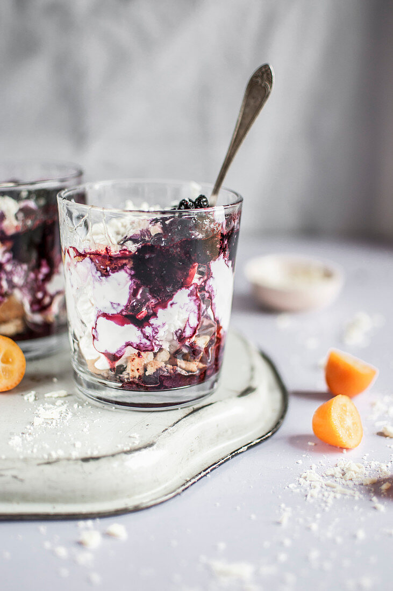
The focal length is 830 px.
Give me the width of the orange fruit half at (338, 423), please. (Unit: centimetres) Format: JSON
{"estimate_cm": 2.2}

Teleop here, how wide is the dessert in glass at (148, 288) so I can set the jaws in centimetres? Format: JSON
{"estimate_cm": 8.7}

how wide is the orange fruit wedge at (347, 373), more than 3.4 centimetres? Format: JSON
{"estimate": false}

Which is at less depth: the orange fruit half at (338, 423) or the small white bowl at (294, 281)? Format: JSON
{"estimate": "orange fruit half"}

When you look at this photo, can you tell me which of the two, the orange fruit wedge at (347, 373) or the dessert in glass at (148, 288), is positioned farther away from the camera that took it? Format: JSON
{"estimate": "orange fruit wedge"}

